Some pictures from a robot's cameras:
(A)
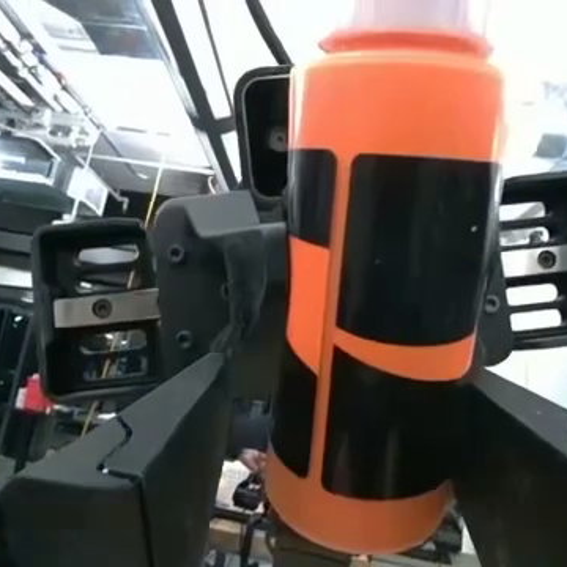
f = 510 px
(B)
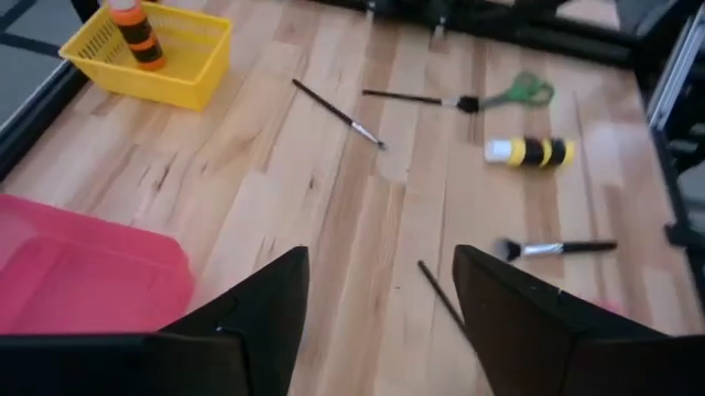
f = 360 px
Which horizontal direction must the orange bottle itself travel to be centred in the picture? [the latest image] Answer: right
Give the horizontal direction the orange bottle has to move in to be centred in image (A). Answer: left
